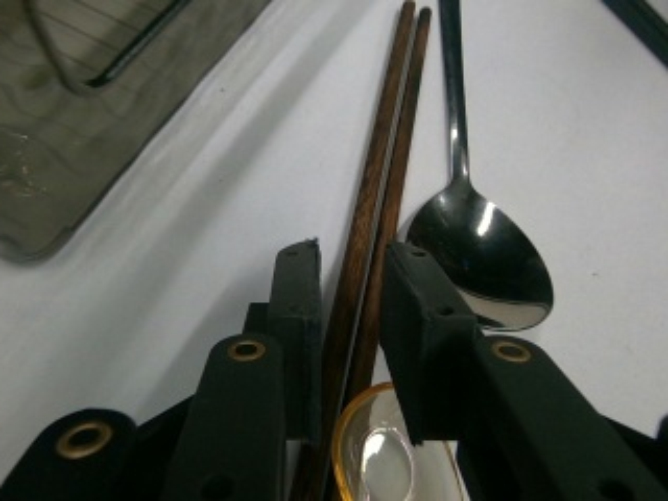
Depth estimate for the steel spoon @ (479,251), please. (in cm) Leave out the unit. -> 11.0
Depth estimate for point (280,94), please. (in cm) Leave out the unit. -> 14.3
Depth estimate for point (111,387), please. (in cm) Leave out the unit. -> 10.4
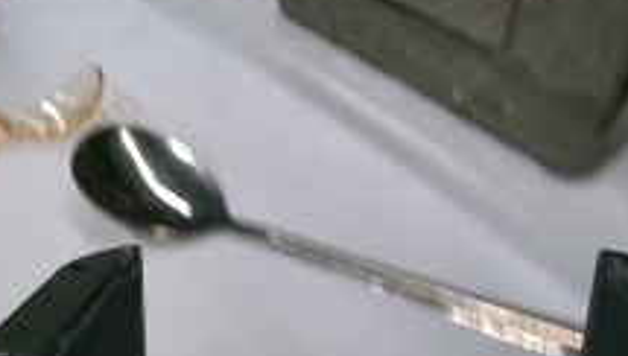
Depth estimate for the handle @ (413,287), please. (in cm) Leave out the unit. -> 17.4
Depth estimate for point (284,106), please. (in cm) Leave out the unit. -> 23.2
Depth estimate for point (42,299), please. (in cm) Leave out the unit. -> 7.6
